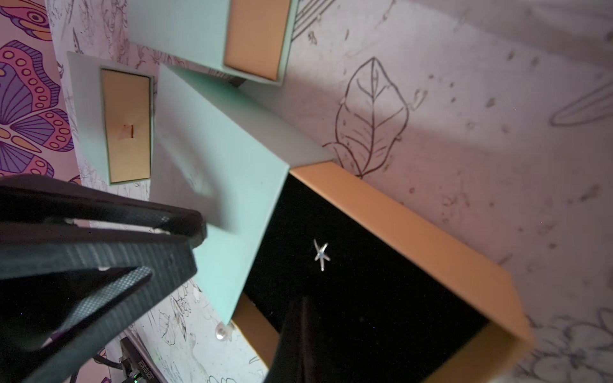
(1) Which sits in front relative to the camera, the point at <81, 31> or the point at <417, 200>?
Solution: The point at <417, 200>
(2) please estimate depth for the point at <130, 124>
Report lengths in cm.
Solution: 18.5 centimetres
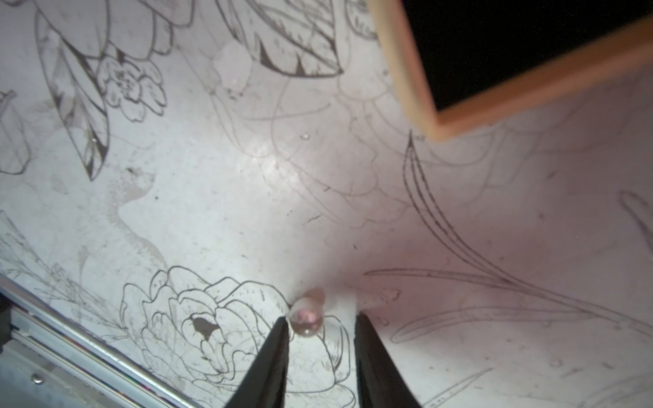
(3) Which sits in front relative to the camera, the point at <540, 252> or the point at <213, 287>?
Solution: The point at <540, 252>
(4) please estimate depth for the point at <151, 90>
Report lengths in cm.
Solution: 7.4 centimetres
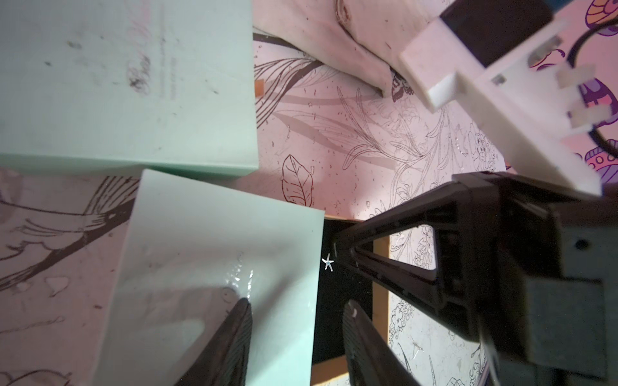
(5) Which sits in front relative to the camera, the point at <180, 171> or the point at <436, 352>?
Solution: The point at <180, 171>
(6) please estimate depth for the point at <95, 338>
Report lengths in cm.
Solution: 9.5 centimetres
